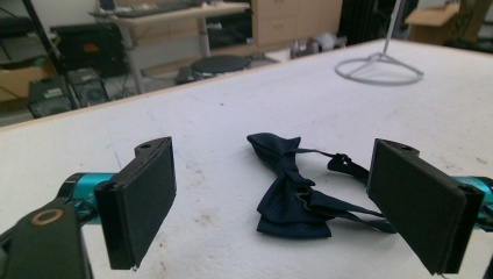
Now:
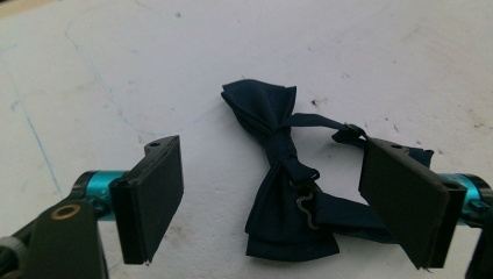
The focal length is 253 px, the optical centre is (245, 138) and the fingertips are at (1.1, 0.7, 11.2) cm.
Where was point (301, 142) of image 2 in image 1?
[304, 171]
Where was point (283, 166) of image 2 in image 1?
[286, 174]
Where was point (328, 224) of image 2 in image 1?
[319, 206]
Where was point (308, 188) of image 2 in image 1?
[306, 189]
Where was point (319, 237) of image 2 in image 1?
[313, 220]
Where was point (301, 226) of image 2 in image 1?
[299, 211]
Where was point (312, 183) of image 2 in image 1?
[308, 186]
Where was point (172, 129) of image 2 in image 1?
[210, 161]
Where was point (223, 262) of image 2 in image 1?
[238, 239]
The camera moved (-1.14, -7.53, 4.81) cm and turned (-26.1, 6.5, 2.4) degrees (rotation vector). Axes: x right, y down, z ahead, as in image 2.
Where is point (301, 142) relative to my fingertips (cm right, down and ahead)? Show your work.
In image 1: (304, 171)
Lens distortion: small
Without the rotation = (304, 171) rotated by (26.1, -6.5, -2.4) degrees = (275, 51)
Parallax in y = 51 − 142 = -91 px
Pixels from centre = 51 − 138 = -87 px
Depth = (focal length × move down − pixels from centre × move ahead) ÷ parallax = (253 × (-7.53) − (-87) × 4.81) ÷ (-91) = (-1905.09 − (-418.47)) ÷ (-91) = -1486.62 ÷ (-91) = 16.3 cm
Right of the camera = (x − centre x) × depth ÷ focal length = (301 − 245) × 16.3 ÷ 253 = 3.6 cm
Down from the camera = (y − centre y) × depth ÷ focal length = (142 − 138) × 16.3 ÷ 253 = 0.3 cm
Offset = (right, down, depth) − fingertips = (3.6, 0.3, 16.3) − (1.1, 0.7, 11.2) = (2.5, -0.4, 5.1) cm
Would closing now pinch that exact spot? no
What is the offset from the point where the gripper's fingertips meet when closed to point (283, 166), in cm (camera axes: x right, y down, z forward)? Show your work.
In image 1: (286, 174)
Lens distortion: small
Without the rotation = (286, 174) rotated by (26.1, -6.5, -2.4) degrees = (257, 55)
Parallax in y = 55 − 166 = -111 px
Pixels from centre = 55 − 138 = -83 px
Depth = (focal length × move down − pixels from centre × move ahead) ÷ parallax = (253 × (-7.53) − (-83) × 4.81) ÷ (-111) = (-1905.09 − (-399.23)) ÷ (-111) = -1505.86 ÷ (-111) = 13.6 cm
Right of the camera = (x − centre x) × depth ÷ focal length = (283 − 245) × 13.6 ÷ 253 = 2.0 cm
Down from the camera = (y − centre y) × depth ÷ focal length = (166 − 138) × 13.6 ÷ 253 = 1.5 cm
Offset = (right, down, depth) − fingertips = (2.0, 1.5, 13.6) − (1.1, 0.7, 11.2) = (0.9, 0.8, 2.4) cm
Would closing now pinch that exact spot? no
